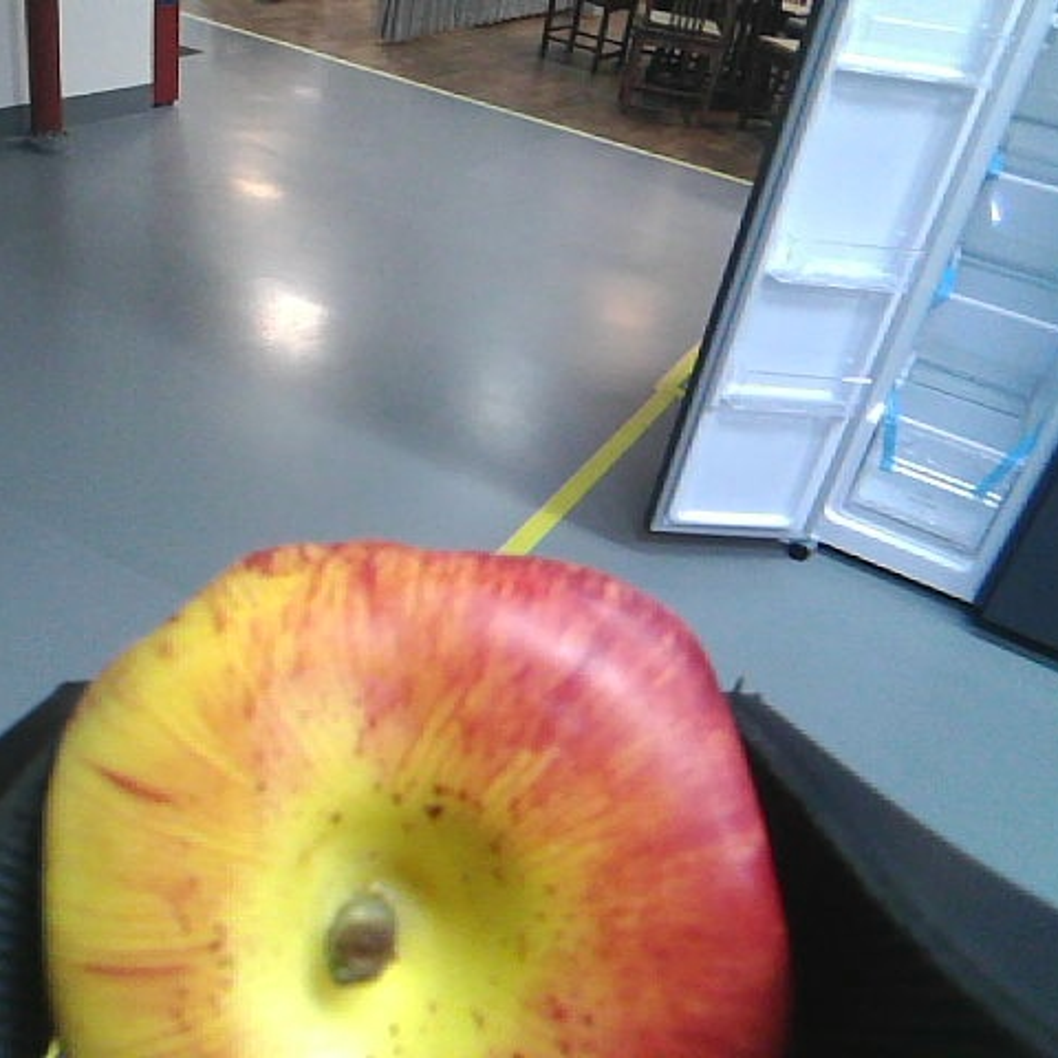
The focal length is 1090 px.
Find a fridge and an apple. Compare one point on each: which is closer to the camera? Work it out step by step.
Fridge: at (920, 307), depth ≈ 215.6 cm
Apple: at (402, 803), depth ≈ 9.3 cm
Depths: 9.3 < 215.6
Answer: apple
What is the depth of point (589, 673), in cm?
9.4
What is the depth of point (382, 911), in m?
0.093
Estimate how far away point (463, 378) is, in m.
2.989
